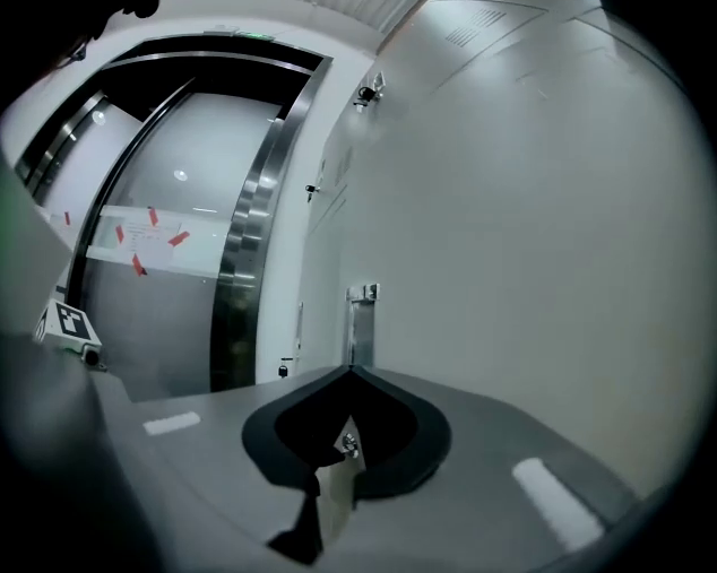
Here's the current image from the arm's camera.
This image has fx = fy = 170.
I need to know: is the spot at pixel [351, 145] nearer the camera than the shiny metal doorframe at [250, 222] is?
yes

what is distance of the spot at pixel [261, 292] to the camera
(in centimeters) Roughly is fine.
Estimated at 43 cm.

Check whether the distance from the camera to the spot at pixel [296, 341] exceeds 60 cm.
no

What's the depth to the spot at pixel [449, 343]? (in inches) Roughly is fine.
4 in.

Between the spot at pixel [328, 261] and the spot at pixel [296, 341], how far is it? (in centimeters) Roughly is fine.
About 25 cm.

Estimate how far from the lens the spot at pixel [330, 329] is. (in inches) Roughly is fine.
9 in from the camera.

